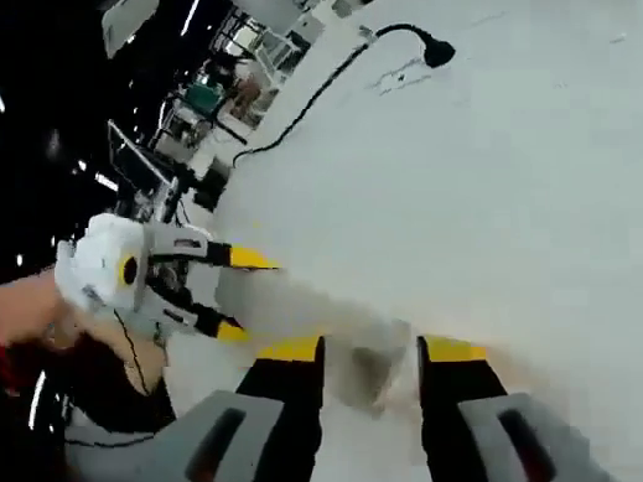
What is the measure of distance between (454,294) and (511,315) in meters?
0.04

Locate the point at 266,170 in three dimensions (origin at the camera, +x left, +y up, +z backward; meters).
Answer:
(0.095, 0.118, -0.430)

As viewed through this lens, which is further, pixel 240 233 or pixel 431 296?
pixel 240 233

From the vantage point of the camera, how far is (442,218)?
0.16 m

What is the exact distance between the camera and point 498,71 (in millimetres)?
152

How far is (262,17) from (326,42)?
16.422 ft

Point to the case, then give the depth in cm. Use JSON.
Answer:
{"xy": [371, 364], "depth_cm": 14.8}

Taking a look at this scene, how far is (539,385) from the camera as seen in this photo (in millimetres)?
78

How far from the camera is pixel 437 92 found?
0.661 feet

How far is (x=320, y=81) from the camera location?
0.46 meters

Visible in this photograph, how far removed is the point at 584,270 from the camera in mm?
80

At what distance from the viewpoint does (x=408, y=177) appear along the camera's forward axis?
7.57 inches

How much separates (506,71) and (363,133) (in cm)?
16.3

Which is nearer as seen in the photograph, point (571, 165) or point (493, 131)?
point (571, 165)

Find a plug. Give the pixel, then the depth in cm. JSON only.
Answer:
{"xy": [433, 52], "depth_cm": 20.4}

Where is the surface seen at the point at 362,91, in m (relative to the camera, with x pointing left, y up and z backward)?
(-0.049, 0.201, -0.307)

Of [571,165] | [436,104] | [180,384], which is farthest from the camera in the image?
[180,384]

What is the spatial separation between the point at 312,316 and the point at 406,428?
0.11m

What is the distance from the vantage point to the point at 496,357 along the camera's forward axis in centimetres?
10.2
